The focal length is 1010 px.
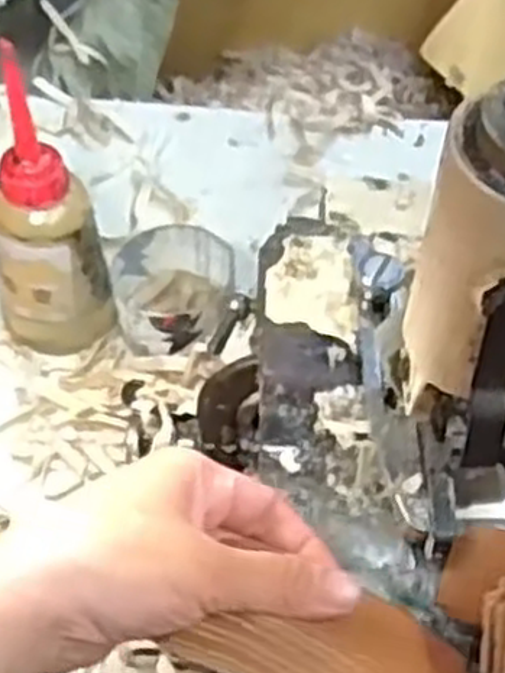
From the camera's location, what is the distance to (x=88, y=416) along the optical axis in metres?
0.563

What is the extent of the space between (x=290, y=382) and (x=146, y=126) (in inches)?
13.10

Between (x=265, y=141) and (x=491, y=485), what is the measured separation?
1.200 ft

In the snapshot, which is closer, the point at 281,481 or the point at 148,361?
the point at 281,481

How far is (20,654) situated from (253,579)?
0.248ft

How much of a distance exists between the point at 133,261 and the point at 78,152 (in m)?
0.133

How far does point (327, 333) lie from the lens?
1.445ft

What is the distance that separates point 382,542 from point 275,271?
0.457 ft

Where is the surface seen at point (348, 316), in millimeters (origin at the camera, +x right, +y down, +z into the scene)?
(42, -8, 445)

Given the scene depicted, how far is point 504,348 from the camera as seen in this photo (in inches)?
11.78

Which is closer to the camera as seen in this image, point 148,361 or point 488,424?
point 488,424

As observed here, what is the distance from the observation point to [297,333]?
44.2cm

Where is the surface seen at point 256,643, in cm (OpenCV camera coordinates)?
(0.1, 10.1, 32.5)

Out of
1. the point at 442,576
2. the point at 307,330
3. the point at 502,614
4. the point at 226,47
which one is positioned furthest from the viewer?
the point at 226,47

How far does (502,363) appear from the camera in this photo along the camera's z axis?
0.303 metres

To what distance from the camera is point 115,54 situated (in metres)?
1.005

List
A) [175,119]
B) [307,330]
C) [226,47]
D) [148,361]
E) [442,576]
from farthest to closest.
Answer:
[226,47] > [175,119] > [148,361] > [307,330] > [442,576]

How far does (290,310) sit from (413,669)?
17.3 centimetres

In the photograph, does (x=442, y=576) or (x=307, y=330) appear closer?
(x=442, y=576)

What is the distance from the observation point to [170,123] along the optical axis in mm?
713

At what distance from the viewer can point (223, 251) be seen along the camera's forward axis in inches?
23.54

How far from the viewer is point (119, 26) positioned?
1.000m

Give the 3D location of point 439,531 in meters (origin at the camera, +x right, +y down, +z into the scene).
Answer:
(0.069, 0.072, 0.369)
